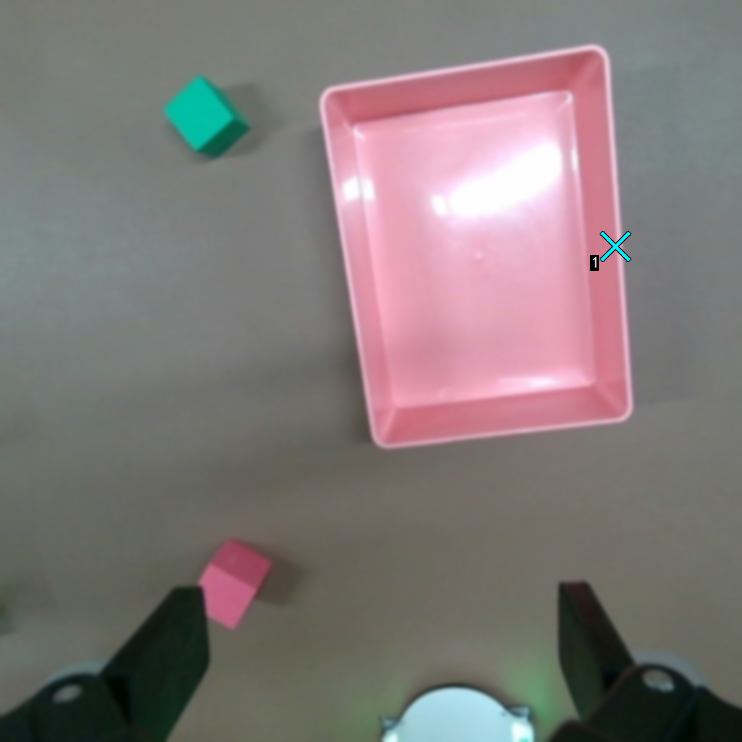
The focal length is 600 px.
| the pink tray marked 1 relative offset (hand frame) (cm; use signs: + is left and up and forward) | (-18.2, 12.8, 37.0) |
